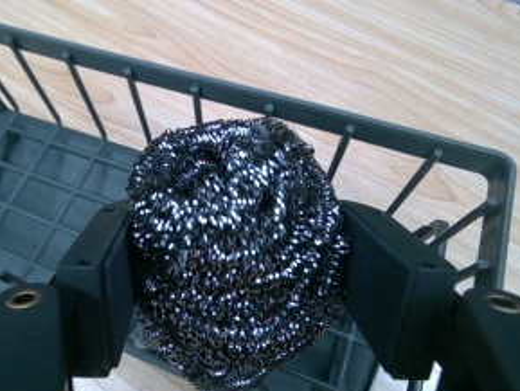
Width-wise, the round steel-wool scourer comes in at 2 in.
